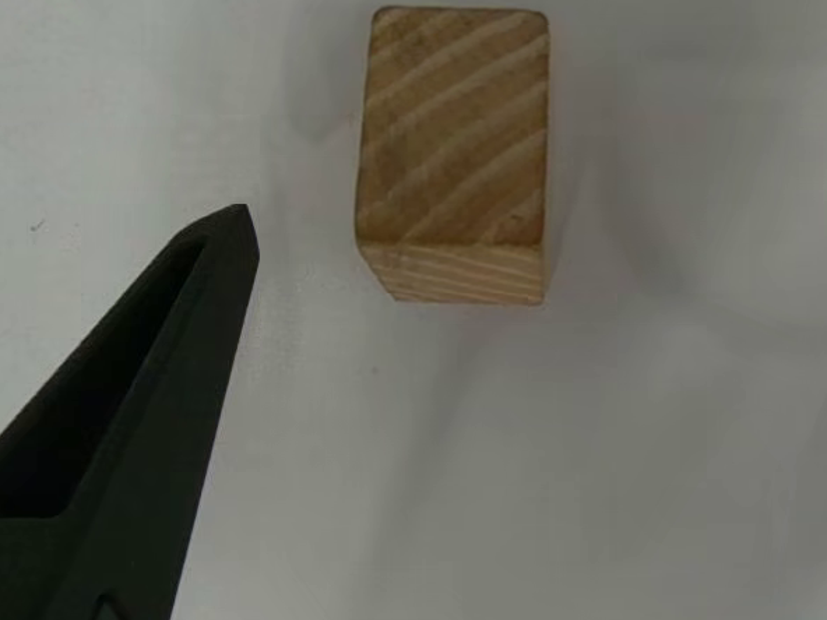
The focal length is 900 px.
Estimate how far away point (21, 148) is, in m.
0.142
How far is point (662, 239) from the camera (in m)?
0.147
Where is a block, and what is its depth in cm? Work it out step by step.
Location: (450, 187)
Edge pixels: (361, 153), (547, 157)
Apparent span = sqrt((547 - 361)^2 + (157 - 153)^2) = 186 px
Actual span: about 2.5 cm
Depth = focal length * actual span / apparent span = 900 * 2.5 / 186 = 12.1 cm
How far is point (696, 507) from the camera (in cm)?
17.5
